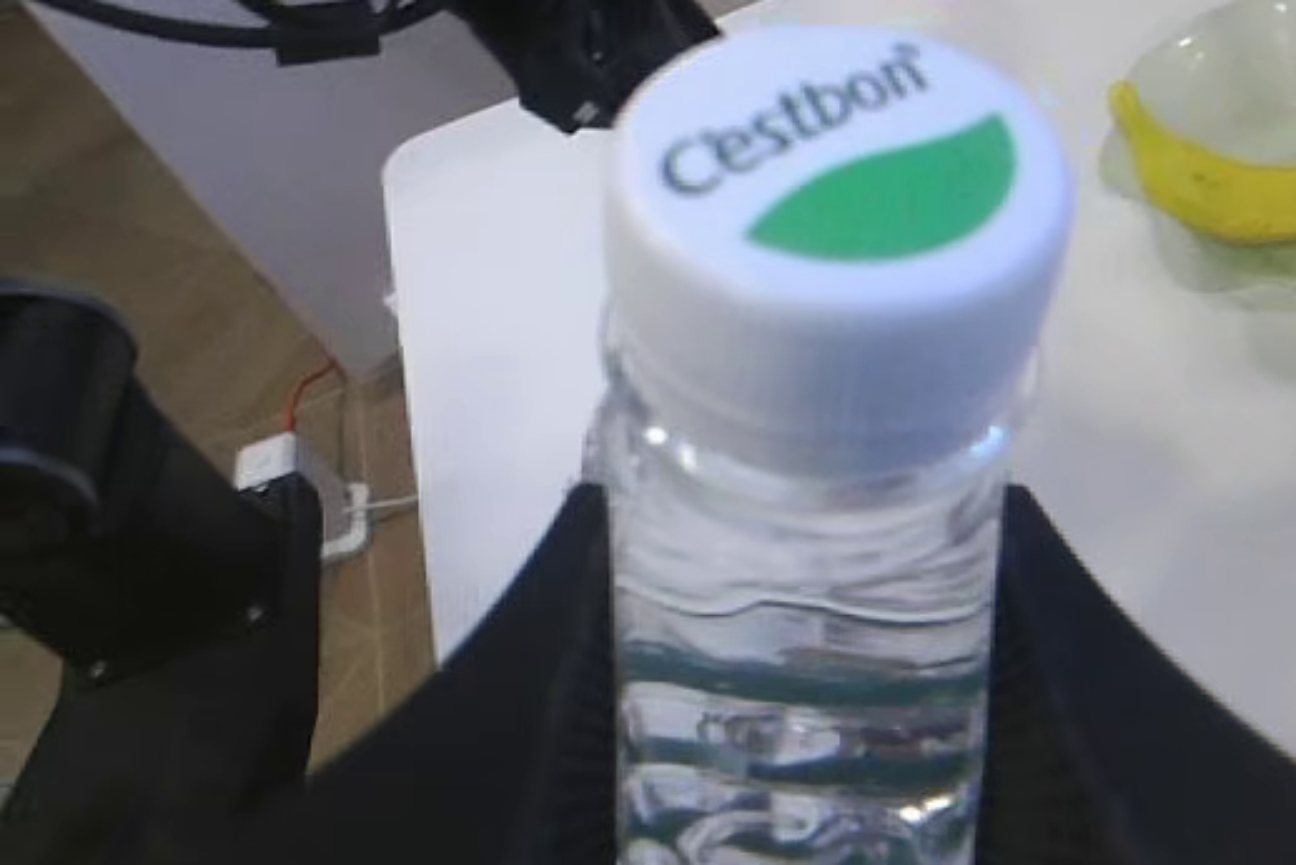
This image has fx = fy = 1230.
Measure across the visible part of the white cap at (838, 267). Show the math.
Actual span ≈ 3.9 cm
Endpoints: (838, 28), (838, 475)
Span in the image = 475 - 28 = 447 px
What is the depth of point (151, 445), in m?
0.527
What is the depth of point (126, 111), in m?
1.375
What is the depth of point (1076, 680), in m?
0.081
